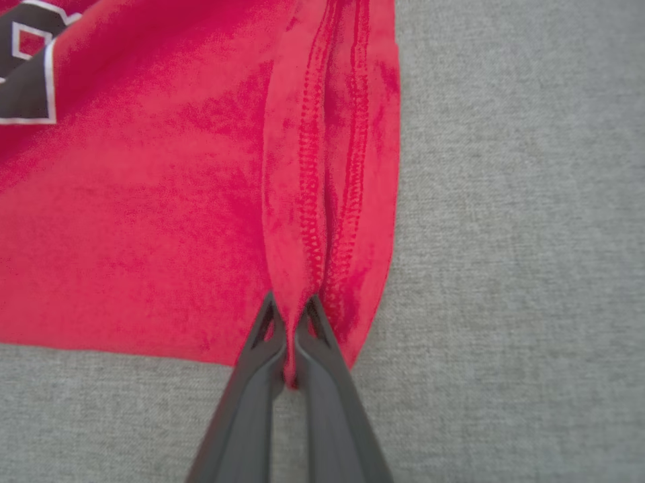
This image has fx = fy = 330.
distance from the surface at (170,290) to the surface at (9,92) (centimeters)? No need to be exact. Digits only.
11
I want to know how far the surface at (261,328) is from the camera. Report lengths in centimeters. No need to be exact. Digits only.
8
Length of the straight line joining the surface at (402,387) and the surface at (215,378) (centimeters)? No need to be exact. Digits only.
5
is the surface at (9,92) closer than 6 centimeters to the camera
no
